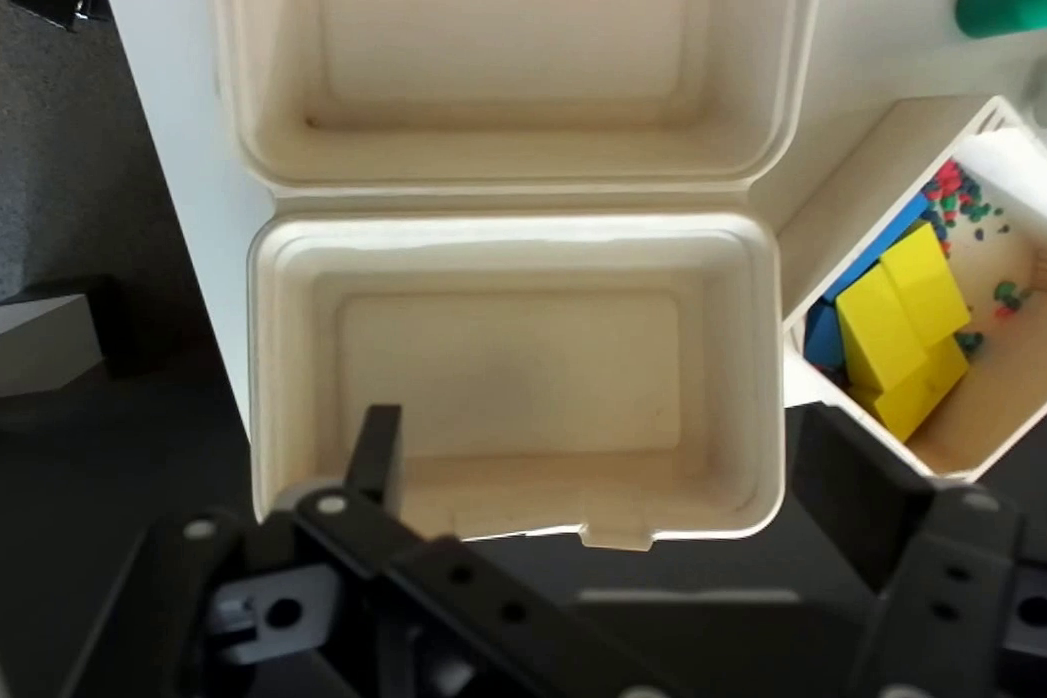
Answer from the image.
[INFO] the yellow block seen at (914, 261) est. width: 30 mm
